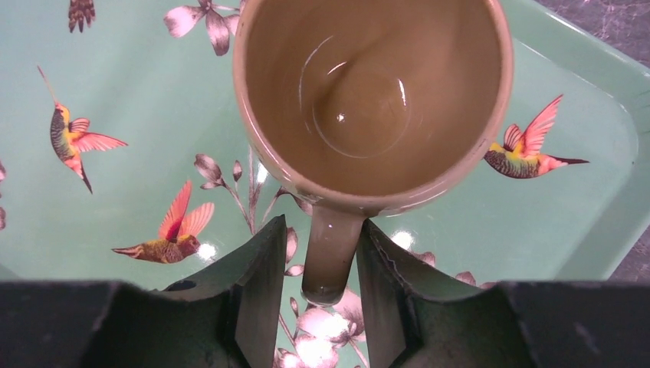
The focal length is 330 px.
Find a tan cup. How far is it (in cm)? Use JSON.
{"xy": [373, 78], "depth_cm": 17.0}
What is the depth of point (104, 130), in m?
0.203
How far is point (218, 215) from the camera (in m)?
0.199
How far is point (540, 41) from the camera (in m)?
0.175
